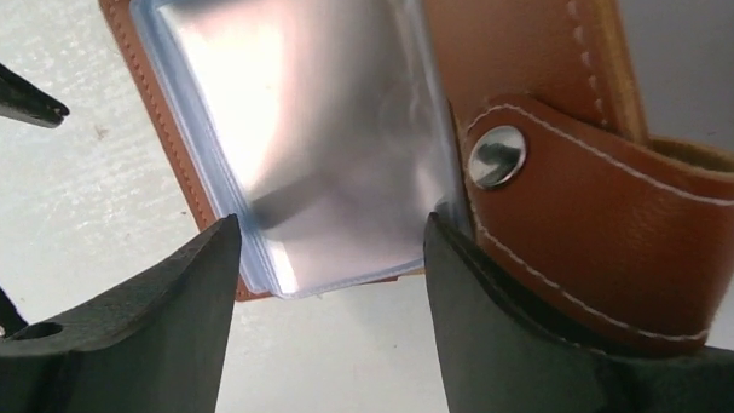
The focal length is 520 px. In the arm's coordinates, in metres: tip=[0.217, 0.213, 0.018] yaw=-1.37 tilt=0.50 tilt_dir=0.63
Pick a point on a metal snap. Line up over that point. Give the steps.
Metal snap: pixel (493, 161)
Spot straight below the gripper: (331, 227)
Gap right in the picture: about 0.038 m
Gap up in the picture: about 0.039 m
Picture right, in the arm's axes = (cos(yaw), sin(yaw)) = (cos(-1.37), sin(-1.37)) = (0.199, -0.980)
Picture up, in the arm's axes = (-sin(yaw), cos(yaw)) = (0.980, 0.199)
Move = gap right * picture right + gap up * picture up = 0.038 * (0.199, -0.980) + 0.039 * (0.980, 0.199) = (0.046, -0.029) m
New position = tip + move = (0.217, 0.213) + (0.046, -0.029) = (0.263, 0.184) m
Distance to move = sqrt(0.046^2 + (-0.029)^2) = 0.054 m
Lined up to begin with (within 0.02 m)? 0.054 >= 0.02, so no
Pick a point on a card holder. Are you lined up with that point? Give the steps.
Card holder: pixel (405, 22)
Spot straight below the gripper: (331, 227)
Gap right in the picture: about 0.018 m
Gap up in the picture: about 0.059 m
Picture right, in the arm's axes = (cos(yaw), sin(yaw)) = (cos(-1.37), sin(-1.37)) = (0.199, -0.980)
Picture up, in the arm's axes = (-sin(yaw), cos(yaw)) = (0.980, 0.199)
Move = gap right * picture right + gap up * picture up = 0.018 * (0.199, -0.980) + 0.059 * (0.980, 0.199) = (0.061, -0.006) m
New position = tip + move = (0.217, 0.213) + (0.061, -0.006) = (0.278, 0.207) m
Distance to move = sqrt(0.061^2 + (-0.006)^2) = 0.061 m
Lined up (within 0.02 m)? 0.061 >= 0.02, so no
